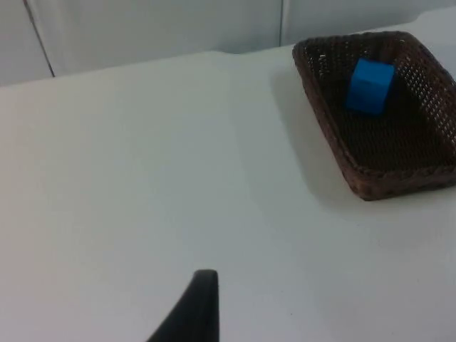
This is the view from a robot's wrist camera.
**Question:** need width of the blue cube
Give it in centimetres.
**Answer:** 5.0

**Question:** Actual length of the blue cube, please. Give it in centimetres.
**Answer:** 7.1

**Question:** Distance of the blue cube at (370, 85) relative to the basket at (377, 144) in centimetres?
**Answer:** 7.7

